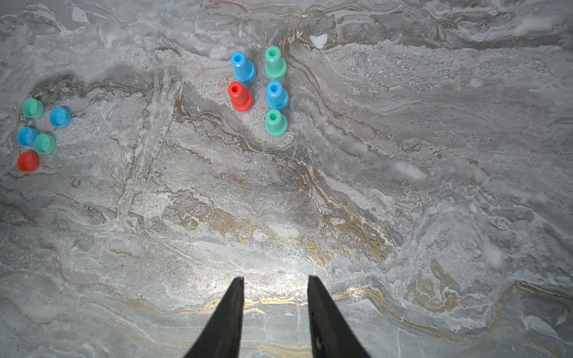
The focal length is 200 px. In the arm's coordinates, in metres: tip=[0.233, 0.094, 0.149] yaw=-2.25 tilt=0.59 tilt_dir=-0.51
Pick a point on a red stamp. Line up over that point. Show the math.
Red stamp: at (240, 96)
Going straight down, the gripper lands at: (292, 236)
Gap right in the picture ~ -0.056 m
Gap up in the picture ~ 0.145 m
Picture right, in the arm's axes = (cos(yaw), sin(yaw)) = (cos(-2.25), sin(-2.25)) = (-0.628, -0.778)
Picture up, in the arm's axes = (-sin(yaw), cos(yaw)) = (0.778, -0.628)
Move = gap right * picture right + gap up * picture up = -0.056 * (-0.628, -0.778) + 0.145 * (0.778, -0.628) = (0.148, -0.047) m
New position = tip + move = (0.233, 0.094) + (0.148, -0.047) = (0.381, 0.047) m
Length of the move = sqrt(0.148**2 + (-0.047)**2) = 0.155 m
Lined up already (within 0.02 m)? 0.155 >= 0.02, so no
